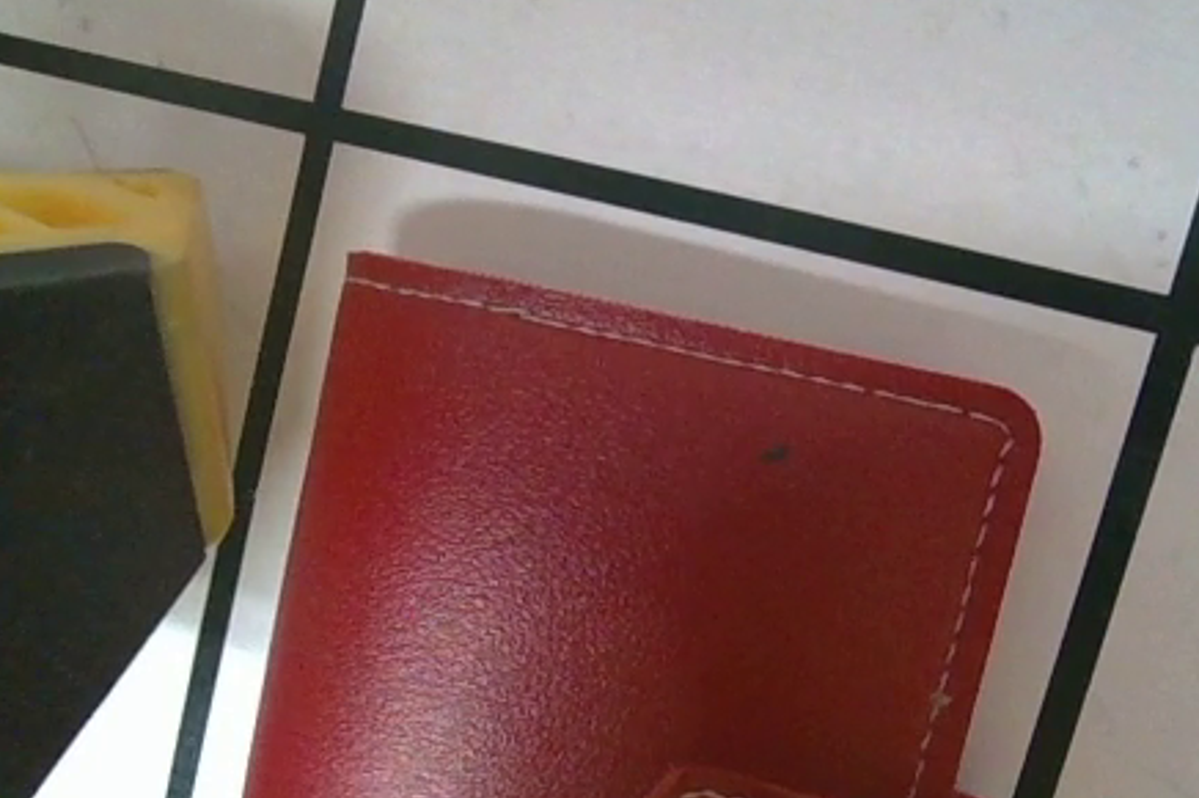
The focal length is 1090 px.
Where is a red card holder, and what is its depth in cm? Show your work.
Pixel: (642, 581)
Edges: (273, 650), (952, 787)
Apparent size = sqrt((952 - 273)^2 + (787 - 650)^2) = 693 px
True size ≈ 7.2 cm
Depth = focal length * true size / apparent size = 1090 * 7.2 / 693 = 11.3 cm
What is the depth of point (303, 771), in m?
0.12
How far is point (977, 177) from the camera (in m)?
0.11
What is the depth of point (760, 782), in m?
0.10
